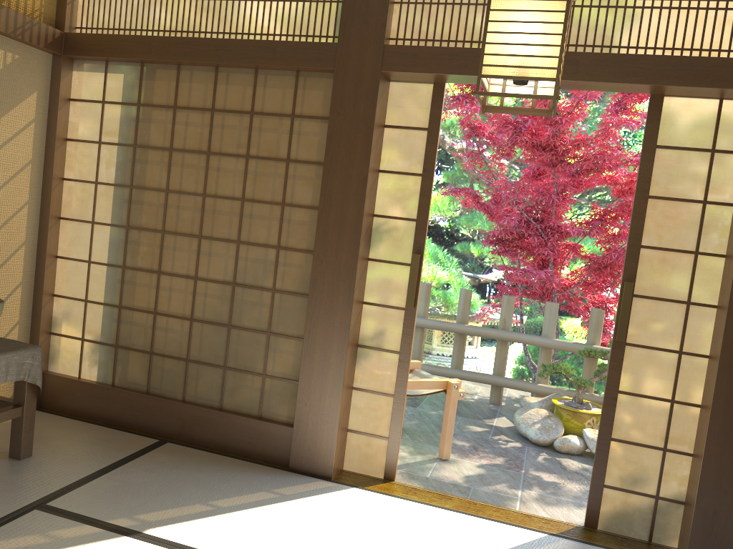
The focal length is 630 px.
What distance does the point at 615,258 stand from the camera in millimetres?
5920

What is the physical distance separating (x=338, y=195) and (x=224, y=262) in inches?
33.0

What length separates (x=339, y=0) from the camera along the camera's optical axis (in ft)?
11.4

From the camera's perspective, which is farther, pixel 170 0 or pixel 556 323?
pixel 556 323

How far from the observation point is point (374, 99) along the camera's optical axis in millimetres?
3346

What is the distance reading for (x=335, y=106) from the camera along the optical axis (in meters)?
3.41

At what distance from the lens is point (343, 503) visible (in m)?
3.21

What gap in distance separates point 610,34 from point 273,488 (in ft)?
9.29

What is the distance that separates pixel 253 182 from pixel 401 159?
863 millimetres

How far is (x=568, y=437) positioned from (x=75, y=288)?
3.63m

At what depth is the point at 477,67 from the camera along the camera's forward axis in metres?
3.19

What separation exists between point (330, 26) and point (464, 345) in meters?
3.50

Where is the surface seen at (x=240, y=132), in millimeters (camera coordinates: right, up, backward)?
(-727, 823, -3675)

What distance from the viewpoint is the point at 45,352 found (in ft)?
13.4

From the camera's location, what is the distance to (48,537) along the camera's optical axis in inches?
101

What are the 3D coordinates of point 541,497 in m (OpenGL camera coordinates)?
(1.07, -1.36, -3.87)

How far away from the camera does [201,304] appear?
379 centimetres

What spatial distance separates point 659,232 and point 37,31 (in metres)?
3.63

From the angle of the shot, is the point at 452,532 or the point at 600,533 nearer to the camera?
the point at 452,532

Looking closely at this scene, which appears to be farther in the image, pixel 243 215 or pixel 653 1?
pixel 243 215

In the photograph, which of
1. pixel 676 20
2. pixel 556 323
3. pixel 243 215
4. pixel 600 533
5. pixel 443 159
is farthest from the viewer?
pixel 443 159

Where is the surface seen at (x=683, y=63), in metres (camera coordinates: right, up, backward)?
(1.46, 0.97, -2.92)

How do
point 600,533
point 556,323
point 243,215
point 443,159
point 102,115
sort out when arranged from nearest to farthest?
1. point 600,533
2. point 243,215
3. point 102,115
4. point 556,323
5. point 443,159
